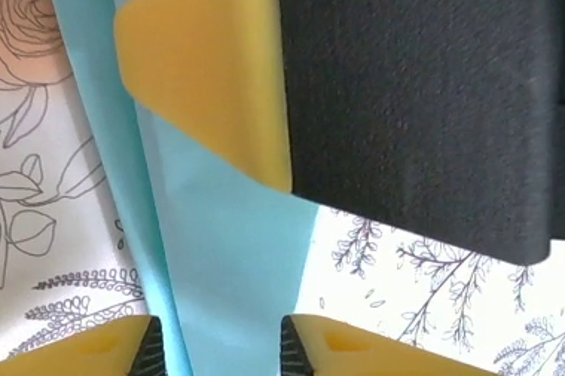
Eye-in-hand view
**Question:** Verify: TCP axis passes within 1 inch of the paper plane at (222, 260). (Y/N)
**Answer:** Y.

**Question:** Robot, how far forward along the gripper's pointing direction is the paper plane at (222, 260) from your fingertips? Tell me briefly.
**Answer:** 1.4 inches along the approach axis.

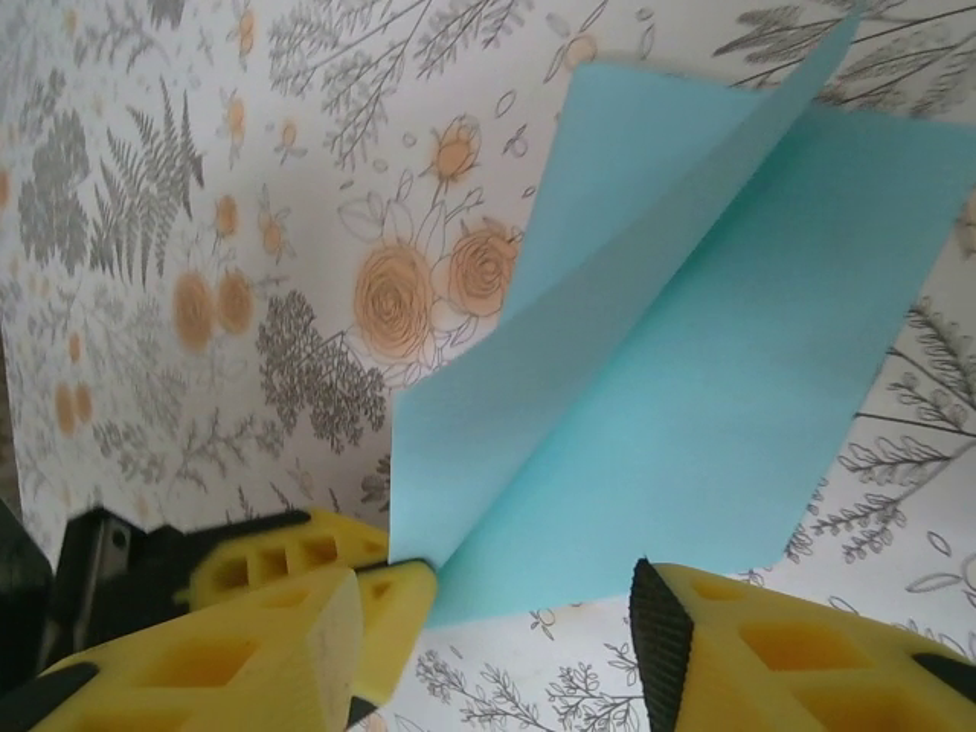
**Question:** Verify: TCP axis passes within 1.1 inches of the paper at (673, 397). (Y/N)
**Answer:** N.

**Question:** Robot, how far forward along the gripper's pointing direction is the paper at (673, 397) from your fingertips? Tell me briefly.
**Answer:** 2.4 inches along the approach axis.

